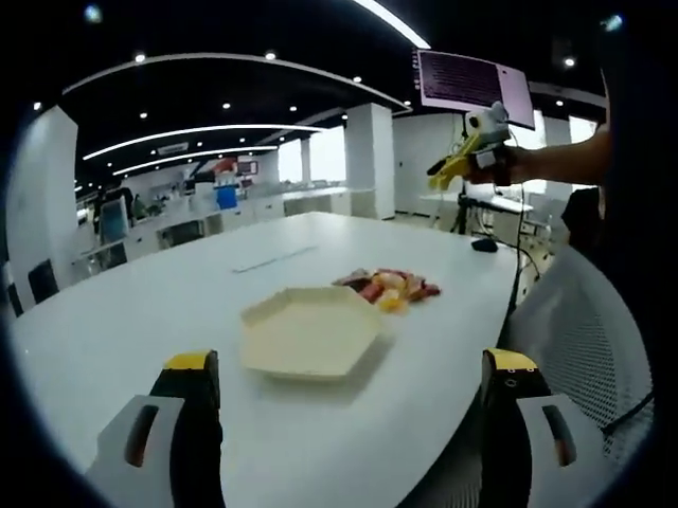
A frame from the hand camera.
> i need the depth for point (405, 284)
43.7cm
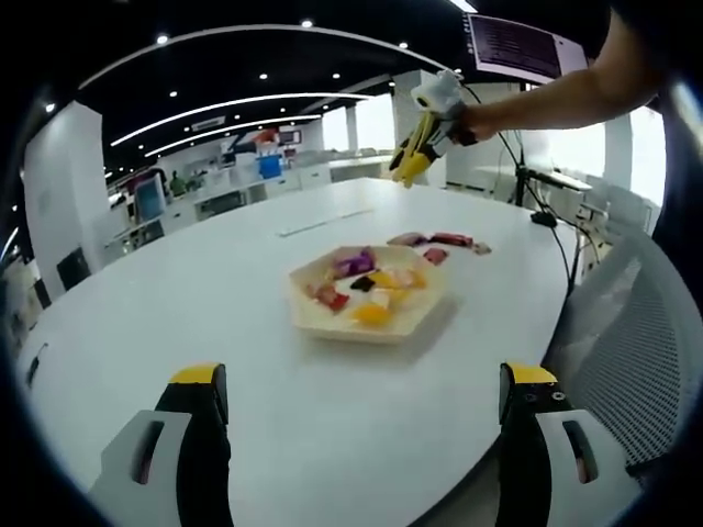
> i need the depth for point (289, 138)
490.0cm
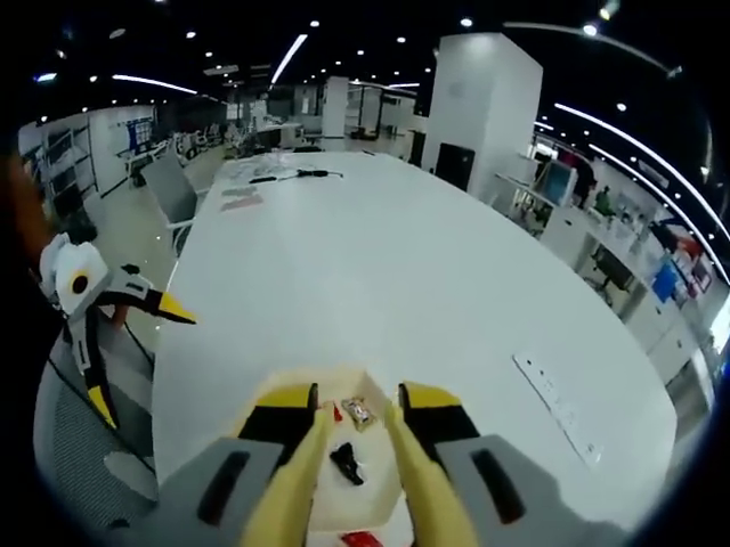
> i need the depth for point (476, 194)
245.4cm
